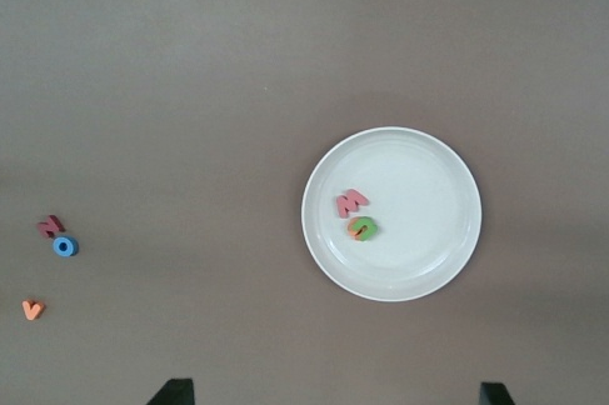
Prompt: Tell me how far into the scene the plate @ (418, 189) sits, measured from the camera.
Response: roughly 0.55 m

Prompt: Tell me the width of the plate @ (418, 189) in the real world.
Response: roughly 0.20 m

